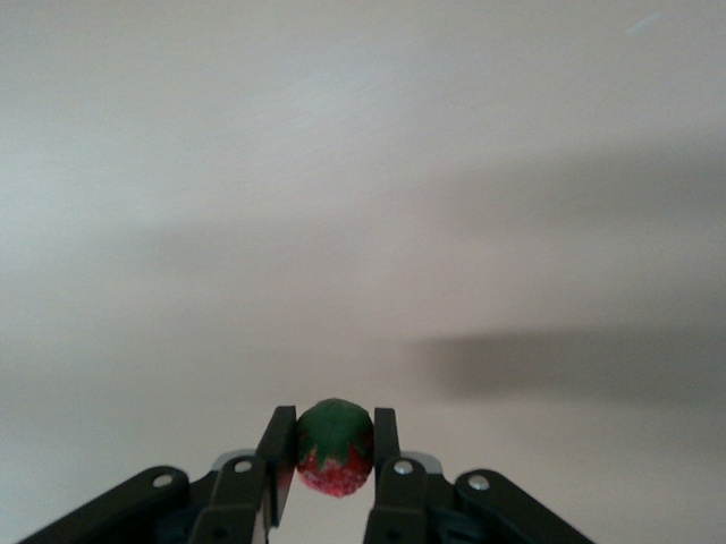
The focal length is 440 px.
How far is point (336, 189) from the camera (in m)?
0.219
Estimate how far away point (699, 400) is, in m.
0.196
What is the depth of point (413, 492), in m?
0.107
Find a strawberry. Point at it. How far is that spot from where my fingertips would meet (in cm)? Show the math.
Where the fingertips would meet: at (336, 433), depth ≈ 16.4 cm
Strawberry: at (336, 427), depth ≈ 14.0 cm
Forward = object depth - fingertip depth = 14.0 - 16.4 = -2.4 cm
Right of the fingertips ≈ 0.1 cm
Down from the fingertips ≈ -1.0 cm
Total distance = √(forward² + right² + down²) = √((-2.4)² + 0.1² + (-1.0)²) = 2.6 cm
